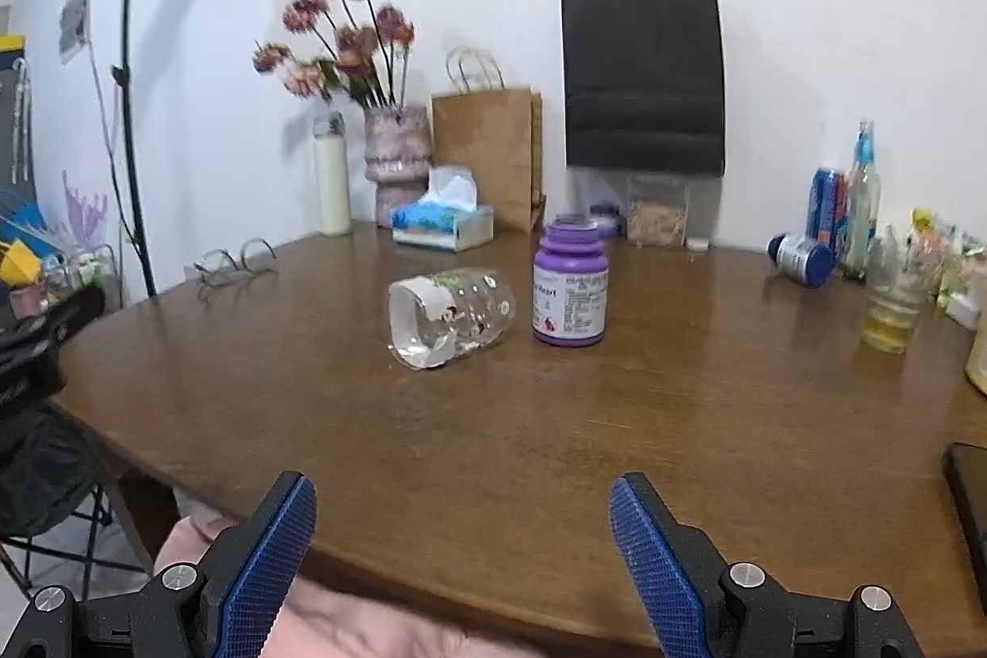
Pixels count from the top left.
the cup aperture needed ... 70 millimetres
the cup size along longest axis ... 106 millimetres
range to the purple jar ... 386 millimetres
farther from camera (the table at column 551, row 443 vs the cup) ... the cup
